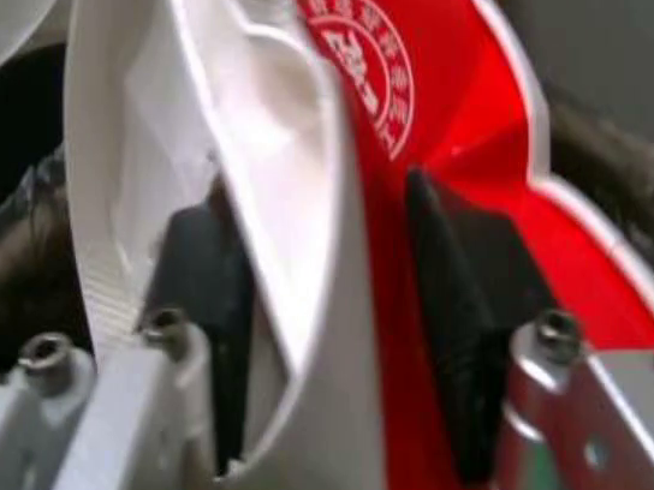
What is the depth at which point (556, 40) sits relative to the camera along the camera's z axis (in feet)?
3.043

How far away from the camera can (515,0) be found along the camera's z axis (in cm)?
93.8

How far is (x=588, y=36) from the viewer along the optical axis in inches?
35.40

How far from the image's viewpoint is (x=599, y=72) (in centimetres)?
91.2

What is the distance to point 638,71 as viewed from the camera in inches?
34.67

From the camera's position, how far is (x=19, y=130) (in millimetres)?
675
